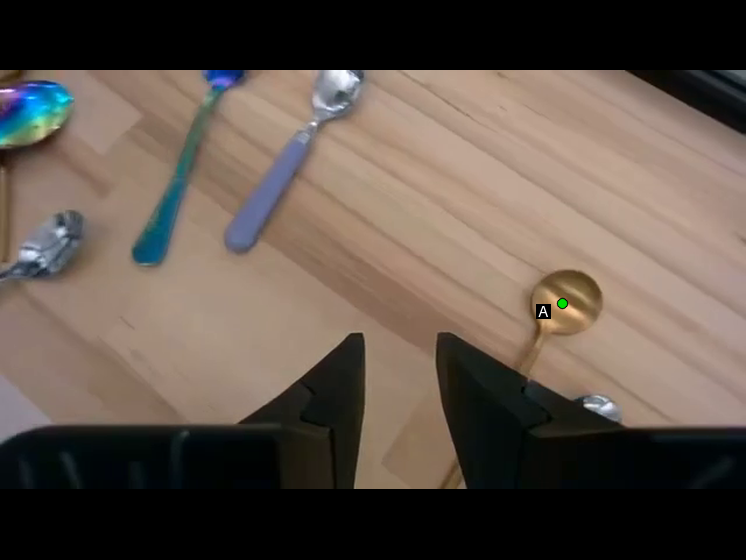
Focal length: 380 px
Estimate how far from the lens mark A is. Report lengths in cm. 22.5 cm
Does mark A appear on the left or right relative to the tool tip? Right
